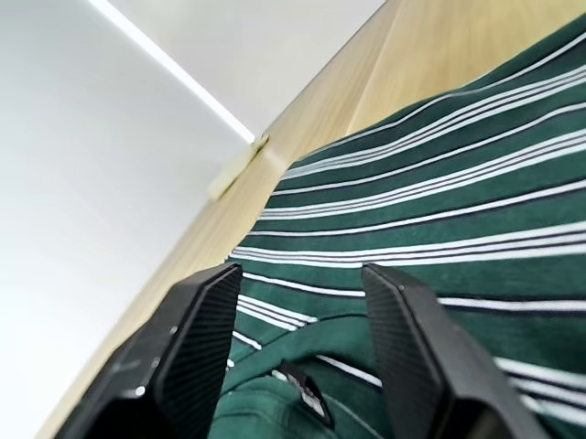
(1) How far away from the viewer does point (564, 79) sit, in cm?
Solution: about 12.5 cm
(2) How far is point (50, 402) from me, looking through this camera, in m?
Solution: about 0.496 m
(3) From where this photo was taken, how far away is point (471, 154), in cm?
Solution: about 14.3 cm
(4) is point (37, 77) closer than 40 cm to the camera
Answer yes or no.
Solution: no
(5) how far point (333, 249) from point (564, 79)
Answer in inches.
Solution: about 5.6 in
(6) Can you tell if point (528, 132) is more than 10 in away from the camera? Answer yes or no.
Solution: no
